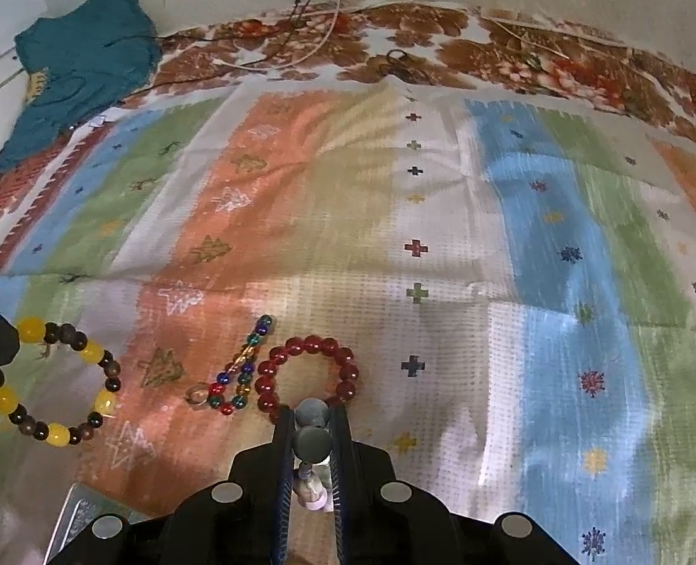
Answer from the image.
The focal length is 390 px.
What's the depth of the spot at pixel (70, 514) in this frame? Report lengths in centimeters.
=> Approx. 14.3 cm.
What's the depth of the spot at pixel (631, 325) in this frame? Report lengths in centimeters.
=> Approx. 26.3 cm.
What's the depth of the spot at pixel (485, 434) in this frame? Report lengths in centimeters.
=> Approx. 22.1 cm.
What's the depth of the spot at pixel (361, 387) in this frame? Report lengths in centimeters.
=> Approx. 25.4 cm.
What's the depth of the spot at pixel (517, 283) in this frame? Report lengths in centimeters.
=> Approx. 29.5 cm.
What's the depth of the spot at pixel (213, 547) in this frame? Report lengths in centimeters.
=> Approx. 5.5 cm.
